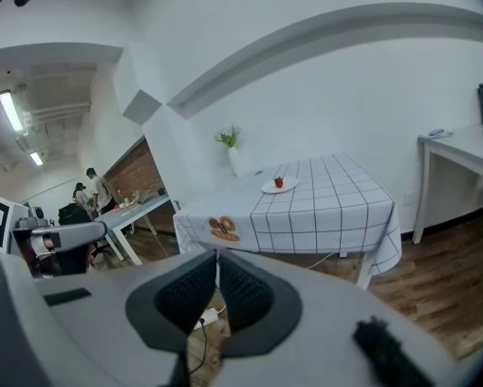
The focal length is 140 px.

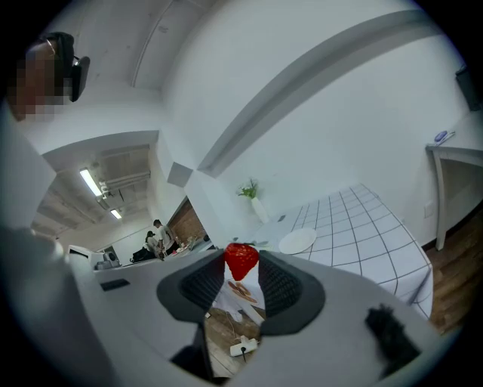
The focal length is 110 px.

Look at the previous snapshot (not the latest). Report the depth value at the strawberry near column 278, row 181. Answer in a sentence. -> Relative to the camera, the strawberry near column 278, row 181 sits at a depth of 53.6 cm.
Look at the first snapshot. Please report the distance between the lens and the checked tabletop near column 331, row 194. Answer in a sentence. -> The depth of the checked tabletop near column 331, row 194 is 38.9 cm.
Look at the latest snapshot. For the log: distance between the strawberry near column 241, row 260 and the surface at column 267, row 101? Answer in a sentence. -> From the strawberry near column 241, row 260 to the surface at column 267, row 101 it is 77.1 cm.
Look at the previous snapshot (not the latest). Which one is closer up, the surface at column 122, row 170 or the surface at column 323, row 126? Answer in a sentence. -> In the depth comparison of the surface at column 122, row 170 and the surface at column 323, row 126, the closer one is the surface at column 323, row 126.
